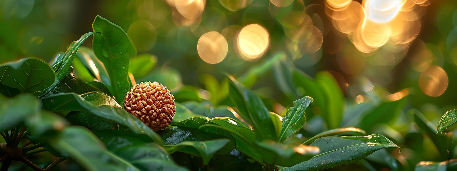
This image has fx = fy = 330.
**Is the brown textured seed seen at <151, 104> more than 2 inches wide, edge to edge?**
No.

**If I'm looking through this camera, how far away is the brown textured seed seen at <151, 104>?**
Approximately 0.199 metres.

